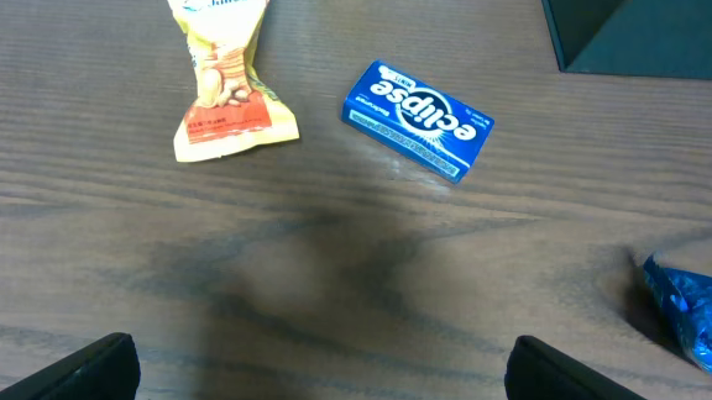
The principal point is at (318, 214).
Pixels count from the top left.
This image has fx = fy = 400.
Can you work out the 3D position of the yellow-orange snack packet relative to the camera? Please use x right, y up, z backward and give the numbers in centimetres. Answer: [-4.3, 5.1, -21.0]
